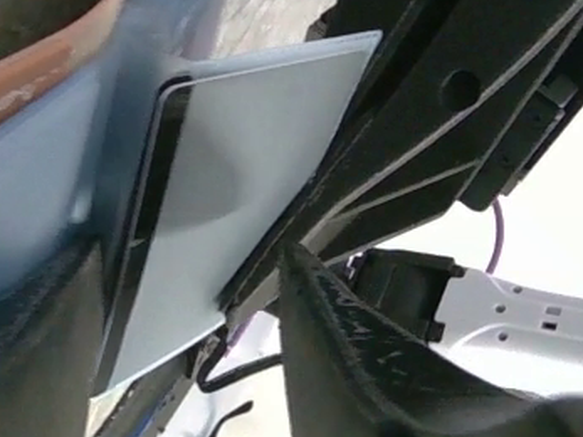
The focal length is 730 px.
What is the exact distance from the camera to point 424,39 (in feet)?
0.554

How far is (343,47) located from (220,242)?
51mm

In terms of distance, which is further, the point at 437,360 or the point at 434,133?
the point at 434,133

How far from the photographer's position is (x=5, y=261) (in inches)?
4.48

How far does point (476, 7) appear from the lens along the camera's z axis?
0.155 metres

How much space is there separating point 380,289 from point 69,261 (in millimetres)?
390

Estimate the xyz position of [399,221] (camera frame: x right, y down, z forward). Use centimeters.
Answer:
(3.0, 0.0, 21.2)

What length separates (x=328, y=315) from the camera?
0.333 feet

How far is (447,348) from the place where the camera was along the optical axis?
460 mm

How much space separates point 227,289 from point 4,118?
0.293 feet

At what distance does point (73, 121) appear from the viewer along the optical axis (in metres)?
0.116

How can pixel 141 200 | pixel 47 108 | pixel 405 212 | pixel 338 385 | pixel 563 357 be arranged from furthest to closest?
pixel 563 357 > pixel 405 212 > pixel 141 200 > pixel 47 108 > pixel 338 385

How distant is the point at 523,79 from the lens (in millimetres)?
175

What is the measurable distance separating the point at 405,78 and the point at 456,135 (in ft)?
0.113

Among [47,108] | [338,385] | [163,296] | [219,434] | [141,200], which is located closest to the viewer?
[338,385]

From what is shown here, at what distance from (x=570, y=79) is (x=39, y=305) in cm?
14.5

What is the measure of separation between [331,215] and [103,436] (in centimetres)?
24.3

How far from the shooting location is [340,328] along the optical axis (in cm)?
9.7

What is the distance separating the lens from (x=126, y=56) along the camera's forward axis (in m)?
0.119

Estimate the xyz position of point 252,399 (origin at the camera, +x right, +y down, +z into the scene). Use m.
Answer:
(-0.048, 0.211, 0.869)

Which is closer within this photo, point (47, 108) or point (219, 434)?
point (47, 108)

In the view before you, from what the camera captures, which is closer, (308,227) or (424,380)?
(424,380)

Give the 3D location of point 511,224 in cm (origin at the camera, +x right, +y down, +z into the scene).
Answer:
(22.5, 0.5, 77.6)
